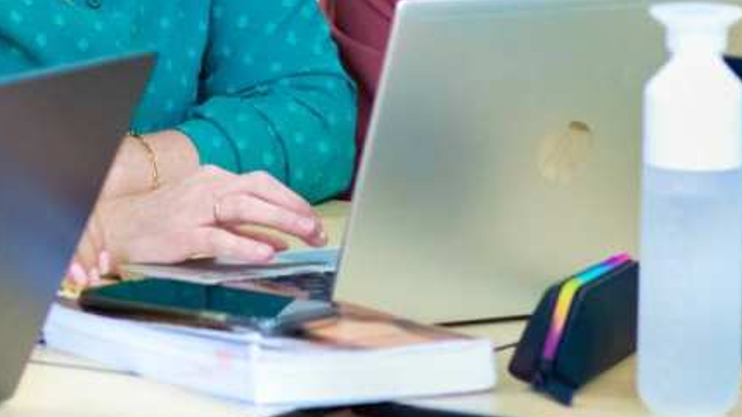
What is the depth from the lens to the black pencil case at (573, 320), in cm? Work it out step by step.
Edge pixels: (509, 370), (638, 269)
Physical span across the view: about 9.8 cm
Span in the image = sqrt((638 - 509)^2 + (370 - 269)^2) = 164 px
Focal length: about 6100 px
Depth = focal length * physical span / span in the image = 6100 * 9.8 / 164 = 364.5 cm
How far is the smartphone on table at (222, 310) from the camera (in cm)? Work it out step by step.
Edge pixels: (82, 292), (333, 316)
Physical span across the view: about 15.2 cm
Span in the image = sqrt((333 - 82)^2 + (316 - 292)^2) = 252 px
Depth = focal length * physical span / span in the image = 6100 * 15.2 / 252 = 367.9 cm
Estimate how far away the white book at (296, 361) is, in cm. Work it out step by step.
Edge pixels: (44, 349), (498, 372)
Physical span across the view: about 26.8 cm
Span in the image = sqrt((498 - 44)^2 + (372 - 349)^2) = 455 px
Depth = focal length * physical span / span in the image = 6100 * 26.8 / 455 = 359.3 cm
